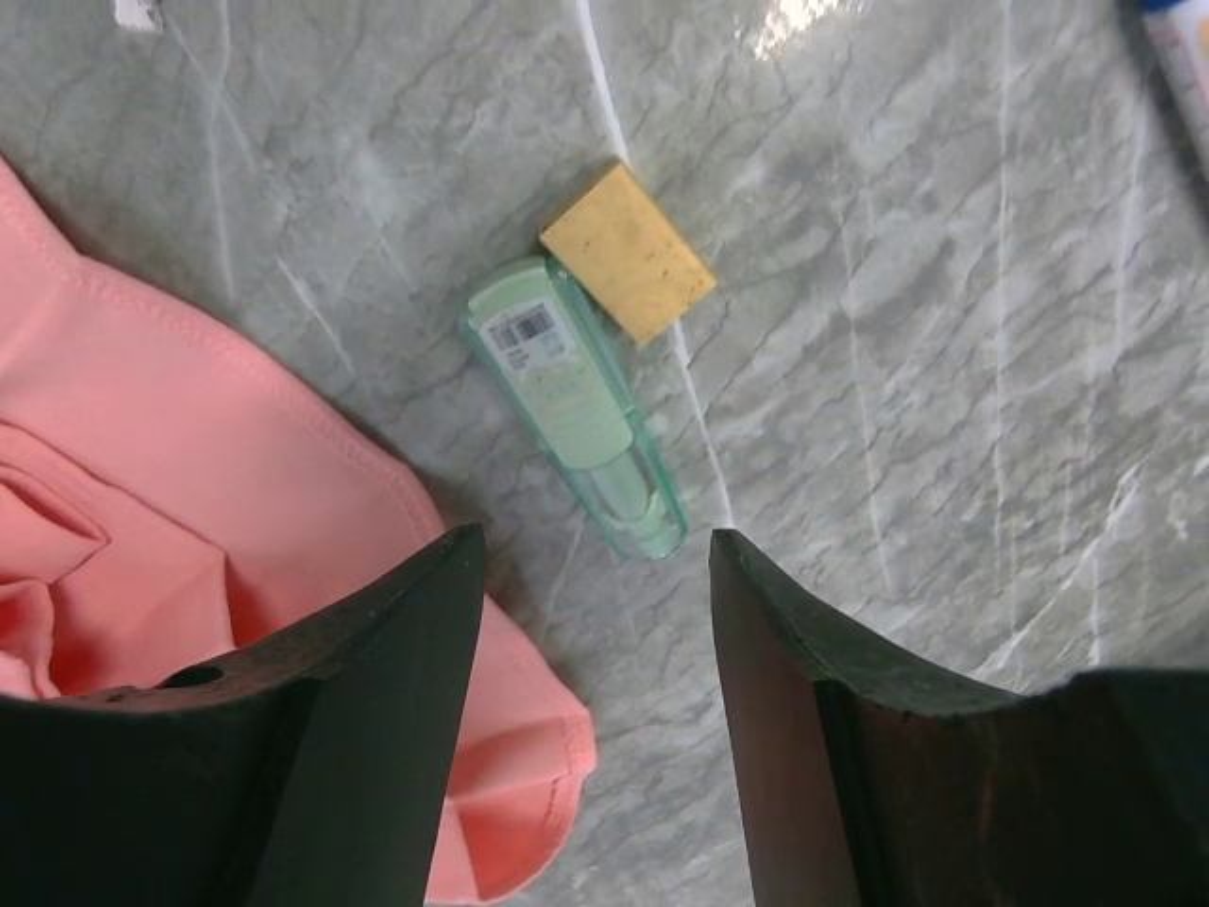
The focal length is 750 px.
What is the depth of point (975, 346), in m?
0.18
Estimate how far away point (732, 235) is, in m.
0.16
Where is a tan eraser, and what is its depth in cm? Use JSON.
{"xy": [614, 240], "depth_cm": 15.0}
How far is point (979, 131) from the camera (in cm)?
15.4
